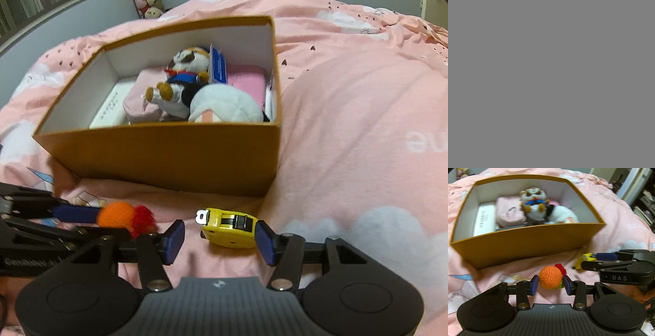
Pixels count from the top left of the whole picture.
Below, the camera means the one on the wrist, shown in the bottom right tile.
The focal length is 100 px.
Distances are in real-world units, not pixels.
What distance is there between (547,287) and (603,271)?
0.089 metres

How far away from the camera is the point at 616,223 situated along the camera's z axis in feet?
0.729

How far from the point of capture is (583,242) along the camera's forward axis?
25.7 cm

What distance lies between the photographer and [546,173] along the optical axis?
41.9 centimetres

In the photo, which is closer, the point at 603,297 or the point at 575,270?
the point at 603,297

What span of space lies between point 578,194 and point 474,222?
0.310m

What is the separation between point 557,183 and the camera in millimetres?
260

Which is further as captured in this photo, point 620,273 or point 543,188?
point 543,188

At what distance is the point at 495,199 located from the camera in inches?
9.09

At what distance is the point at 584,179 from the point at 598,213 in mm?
813

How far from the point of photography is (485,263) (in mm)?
161

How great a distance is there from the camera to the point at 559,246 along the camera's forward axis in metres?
0.225

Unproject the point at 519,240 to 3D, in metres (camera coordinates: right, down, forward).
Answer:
(-0.052, -0.023, 0.149)

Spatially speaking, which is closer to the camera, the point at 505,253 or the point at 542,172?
the point at 505,253

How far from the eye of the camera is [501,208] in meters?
0.214

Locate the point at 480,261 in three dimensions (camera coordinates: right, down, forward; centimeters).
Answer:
(-13.8, 1.2, 14.8)

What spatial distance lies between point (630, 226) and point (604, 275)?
0.680 feet
